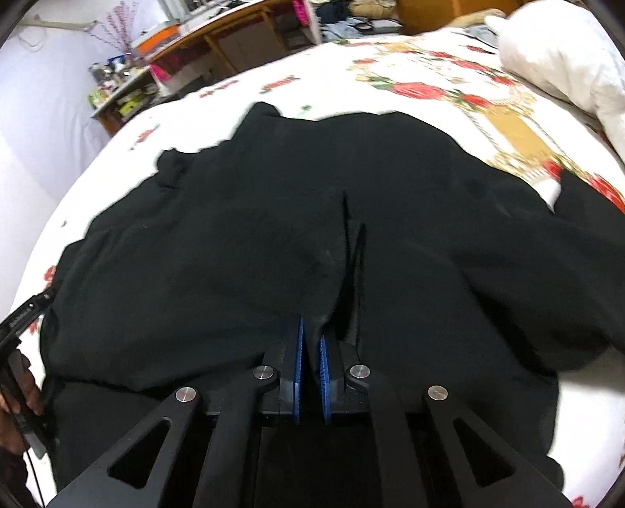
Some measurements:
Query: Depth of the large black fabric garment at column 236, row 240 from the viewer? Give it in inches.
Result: about 7.2 inches
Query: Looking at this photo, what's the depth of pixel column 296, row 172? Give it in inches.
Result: about 7.8 inches
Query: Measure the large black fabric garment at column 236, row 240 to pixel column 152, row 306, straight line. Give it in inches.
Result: about 3.5 inches
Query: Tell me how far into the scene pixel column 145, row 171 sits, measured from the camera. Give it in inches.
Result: about 16.7 inches
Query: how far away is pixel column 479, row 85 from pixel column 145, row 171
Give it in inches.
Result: about 27.5 inches
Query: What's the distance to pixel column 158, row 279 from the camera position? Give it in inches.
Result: about 7.1 inches
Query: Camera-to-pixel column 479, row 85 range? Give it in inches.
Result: about 12.4 inches
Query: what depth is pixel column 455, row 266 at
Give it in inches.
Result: about 4.4 inches
